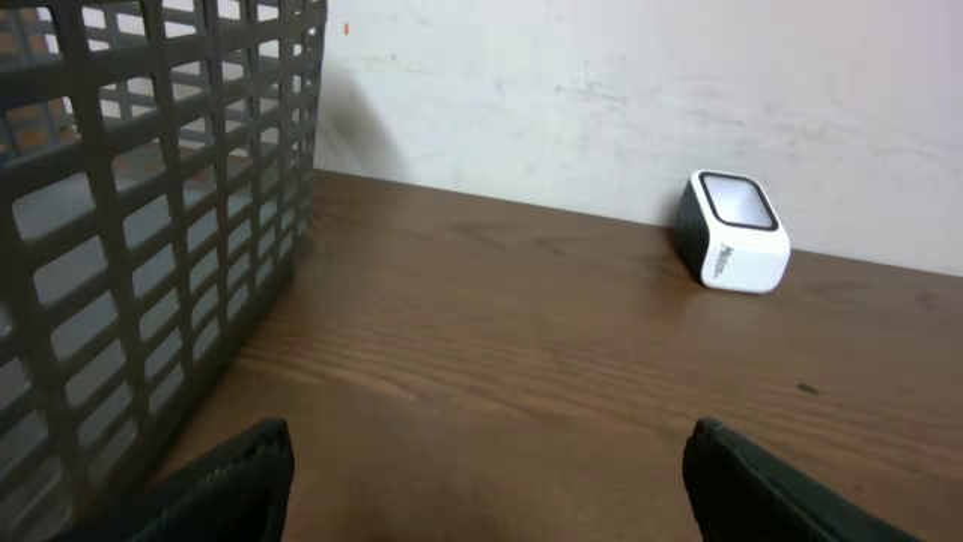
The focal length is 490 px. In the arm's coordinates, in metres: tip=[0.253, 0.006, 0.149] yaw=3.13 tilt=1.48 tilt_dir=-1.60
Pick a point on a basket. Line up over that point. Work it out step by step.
Basket: pixel (137, 226)
Going straight down, the gripper lands: below the image
Gap right in the image ≈ -0.127 m
Gap up in the image ≈ 0.100 m
Image right, in the arm's axes = (cos(yaw), sin(yaw)) = (cos(3.13), sin(3.13)) = (-1.000, 0.012)
Image up, in the arm's axes = (-sin(yaw), cos(yaw)) = (-0.012, -1.000)
Move = gap right · image right + gap up · image up = -0.127 · (-1.000, 0.012) + 0.100 · (-0.012, -1.000) = (0.126, -0.102) m
Target = tip + move = (0.253, 0.006) + (0.126, -0.102) = (0.379, -0.096) m
Length of the move = √(0.126² + (-0.102)²) = 0.162 m
Lined up before the move (within 0.02 m)? 0.162 ≥ 0.02, so no
